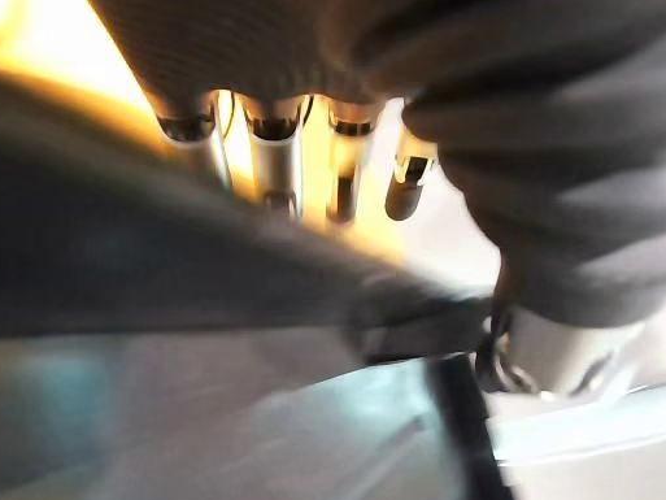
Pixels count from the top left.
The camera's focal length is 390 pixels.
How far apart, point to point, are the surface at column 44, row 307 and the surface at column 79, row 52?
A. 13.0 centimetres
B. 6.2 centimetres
A.
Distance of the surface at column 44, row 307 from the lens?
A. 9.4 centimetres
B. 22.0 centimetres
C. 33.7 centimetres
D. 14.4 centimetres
A.
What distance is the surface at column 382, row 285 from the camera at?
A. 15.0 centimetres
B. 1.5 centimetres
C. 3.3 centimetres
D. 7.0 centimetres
A.
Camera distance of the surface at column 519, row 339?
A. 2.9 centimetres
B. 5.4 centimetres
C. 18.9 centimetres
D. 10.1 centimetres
D.
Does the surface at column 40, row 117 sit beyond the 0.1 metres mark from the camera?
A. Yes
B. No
B.
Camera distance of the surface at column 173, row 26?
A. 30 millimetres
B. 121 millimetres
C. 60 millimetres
C.
